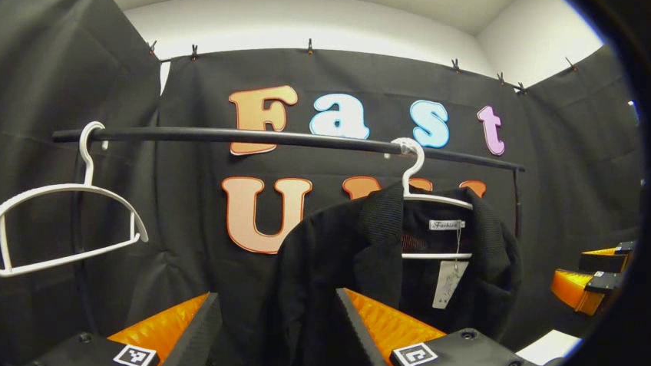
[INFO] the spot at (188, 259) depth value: 81.6 cm
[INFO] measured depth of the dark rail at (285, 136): 30.5 cm
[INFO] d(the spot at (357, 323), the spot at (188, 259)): 94.1 cm
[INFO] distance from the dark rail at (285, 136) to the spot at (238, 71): 94.2 cm
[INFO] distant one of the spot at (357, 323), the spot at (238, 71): the spot at (238, 71)
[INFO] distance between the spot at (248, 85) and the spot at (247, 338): 129.3 cm
